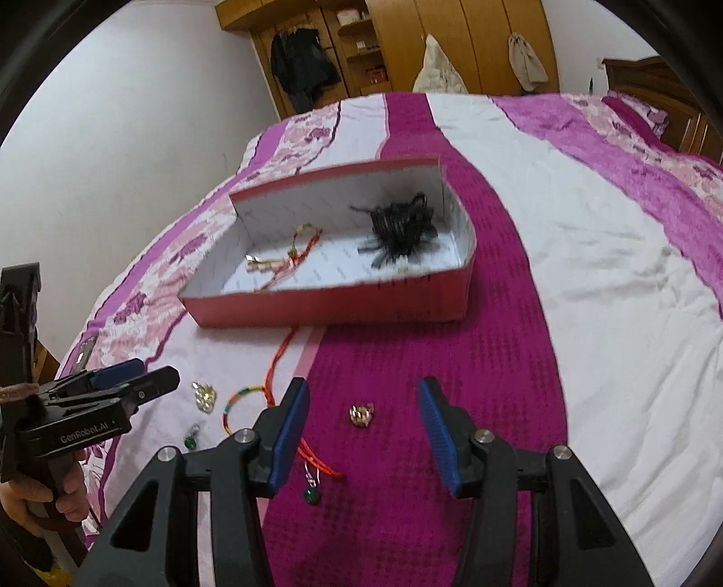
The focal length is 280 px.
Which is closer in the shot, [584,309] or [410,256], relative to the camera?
[584,309]

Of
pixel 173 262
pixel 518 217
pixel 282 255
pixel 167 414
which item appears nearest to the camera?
pixel 167 414

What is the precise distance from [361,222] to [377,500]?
29.5 centimetres

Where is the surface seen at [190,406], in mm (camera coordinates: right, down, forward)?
(-151, 81, 199)

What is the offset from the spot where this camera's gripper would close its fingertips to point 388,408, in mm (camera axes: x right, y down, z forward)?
(16, 23, 37)

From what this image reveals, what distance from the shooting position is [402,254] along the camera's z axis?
0.268m

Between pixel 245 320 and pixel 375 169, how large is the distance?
20.6cm

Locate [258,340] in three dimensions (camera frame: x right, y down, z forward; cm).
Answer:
(-9.3, 2.4, 23.6)

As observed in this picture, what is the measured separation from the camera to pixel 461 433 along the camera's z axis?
7.7cm

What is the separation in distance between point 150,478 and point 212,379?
182 mm

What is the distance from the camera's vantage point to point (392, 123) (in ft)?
2.805

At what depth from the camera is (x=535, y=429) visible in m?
0.128

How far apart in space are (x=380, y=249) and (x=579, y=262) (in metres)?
0.209

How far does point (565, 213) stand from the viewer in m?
0.262

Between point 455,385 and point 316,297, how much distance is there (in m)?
0.115

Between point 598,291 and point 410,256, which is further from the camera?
point 410,256

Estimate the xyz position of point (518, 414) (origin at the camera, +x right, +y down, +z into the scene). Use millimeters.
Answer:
(94, 61, 139)

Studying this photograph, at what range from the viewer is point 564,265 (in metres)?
0.206

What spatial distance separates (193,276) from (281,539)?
10.43 inches

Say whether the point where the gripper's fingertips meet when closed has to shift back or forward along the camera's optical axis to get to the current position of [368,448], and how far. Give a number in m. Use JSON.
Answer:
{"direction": "forward", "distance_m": 0.021}

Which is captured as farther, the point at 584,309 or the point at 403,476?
the point at 584,309

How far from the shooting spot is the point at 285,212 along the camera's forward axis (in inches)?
13.08

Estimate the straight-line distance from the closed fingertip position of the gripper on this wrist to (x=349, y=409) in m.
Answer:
0.050

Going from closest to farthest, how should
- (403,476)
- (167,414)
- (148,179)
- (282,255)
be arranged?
1. (403,476)
2. (167,414)
3. (282,255)
4. (148,179)

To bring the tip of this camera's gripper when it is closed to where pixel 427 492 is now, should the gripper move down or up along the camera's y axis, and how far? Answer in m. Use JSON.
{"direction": "down", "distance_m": 0.060}

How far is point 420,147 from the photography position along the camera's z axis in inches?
22.60

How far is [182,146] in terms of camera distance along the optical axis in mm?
1446
